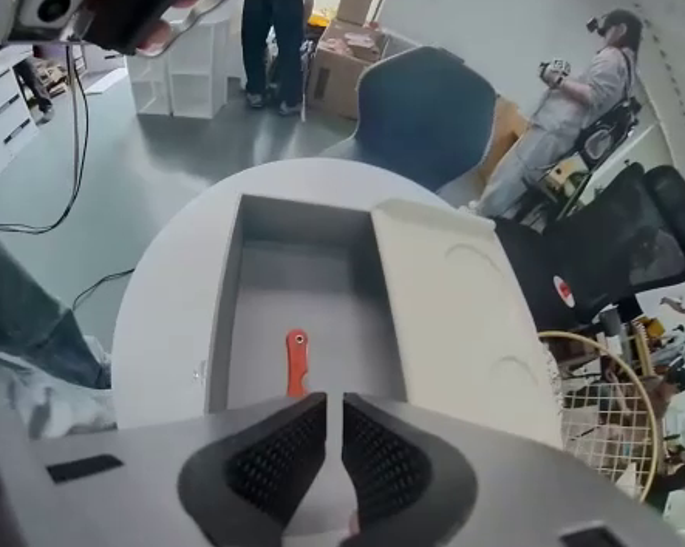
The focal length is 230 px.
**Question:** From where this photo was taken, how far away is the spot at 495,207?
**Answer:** Looks like 125 cm.

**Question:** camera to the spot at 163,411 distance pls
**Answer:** About 12 cm from the camera.

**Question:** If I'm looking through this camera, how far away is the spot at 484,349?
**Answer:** Close to 15 cm.

